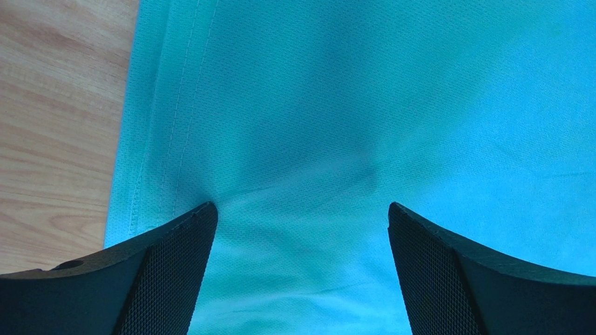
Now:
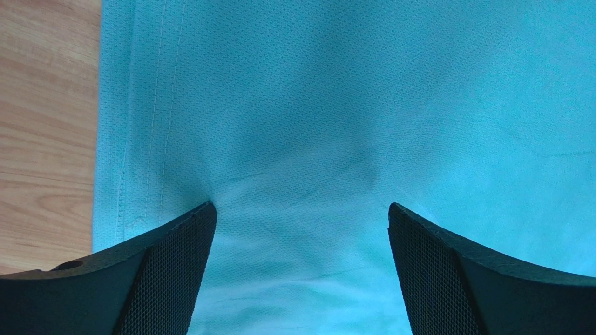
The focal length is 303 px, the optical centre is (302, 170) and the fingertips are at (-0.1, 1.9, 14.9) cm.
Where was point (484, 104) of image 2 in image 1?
[483, 126]
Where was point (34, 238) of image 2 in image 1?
[45, 256]
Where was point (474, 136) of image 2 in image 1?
[474, 156]
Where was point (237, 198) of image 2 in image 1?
[245, 210]
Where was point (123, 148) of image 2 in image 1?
[141, 159]
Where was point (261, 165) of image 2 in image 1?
[270, 179]
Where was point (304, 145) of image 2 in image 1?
[312, 162]
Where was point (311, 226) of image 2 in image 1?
[316, 239]
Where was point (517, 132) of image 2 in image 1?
[516, 154]
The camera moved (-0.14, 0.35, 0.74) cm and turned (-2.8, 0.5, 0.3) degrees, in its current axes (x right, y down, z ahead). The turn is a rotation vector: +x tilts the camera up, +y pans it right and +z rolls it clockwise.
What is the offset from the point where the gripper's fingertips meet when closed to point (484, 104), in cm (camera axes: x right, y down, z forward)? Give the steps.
Match in image 1: (483, 126)
Lens distortion: small
With the camera's turn undone = (483, 126) rotated by (2.8, -0.5, -0.3) degrees = (481, 110)
Disparity in y = 110 - 104 = 6 px, too small to triangulate
Depth by eye: about 14.9 cm
Right of the camera = (x - centre x) * depth / focal length = (484 - 302) * 14.9 / 303 = 8.9 cm
Down from the camera = (y - centre y) * depth / focal length = (104 - 170) * 14.9 / 303 = -3.2 cm
From the fingertips = (right, down, depth) - fingertips = (8.9, -3.2, 14.9) - (-0.1, 1.9, 14.9) = (9.0, -5.1, 0.0) cm
Would the fingertips close on that exact spot? no
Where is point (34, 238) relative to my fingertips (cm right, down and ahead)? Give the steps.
Match in image 1: (45, 256)
Lens distortion: small
With the camera's turn undone = (45, 256) rotated by (2.8, -0.5, -0.3) degrees = (44, 242)
Disparity in x = 44 - 34 = 10 px
Pixels from centre = 44 - 302 = -258 px
Depth = (focal length * move right - pixels from centre * move ahead) / disparity = (303 * (-0.14) - (-258) * 0.74) / 10 = (-42.42 - (-190.92)) / 10 = 148.5 / 10 = 14.8 cm
Right of the camera: about -13.3 cm
Down from the camera: about 3.4 cm
From the fingertips = (right, down, depth) - fingertips = (-13.3, 3.4, 14.8) - (-0.1, 1.9, 14.9) = (-13.2, 1.5, -0.1) cm
Would the fingertips close on that exact spot? no
